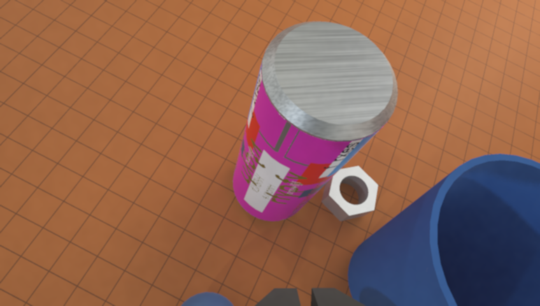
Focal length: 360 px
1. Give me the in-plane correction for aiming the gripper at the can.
right: 6 mm, then up: 37 mm
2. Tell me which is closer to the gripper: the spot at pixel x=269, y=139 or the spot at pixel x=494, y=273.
the spot at pixel x=269, y=139
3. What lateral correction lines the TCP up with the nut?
right: 59 mm
